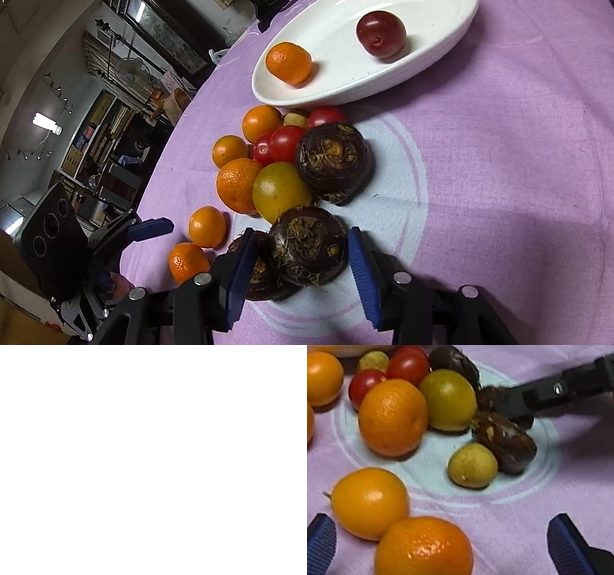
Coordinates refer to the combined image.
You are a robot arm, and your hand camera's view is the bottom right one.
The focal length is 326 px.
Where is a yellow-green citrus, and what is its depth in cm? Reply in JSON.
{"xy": [448, 399], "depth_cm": 20.2}
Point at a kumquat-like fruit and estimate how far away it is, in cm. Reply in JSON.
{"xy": [370, 501], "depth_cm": 14.1}
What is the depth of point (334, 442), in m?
0.20
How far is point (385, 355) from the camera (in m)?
0.24
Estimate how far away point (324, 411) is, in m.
0.21
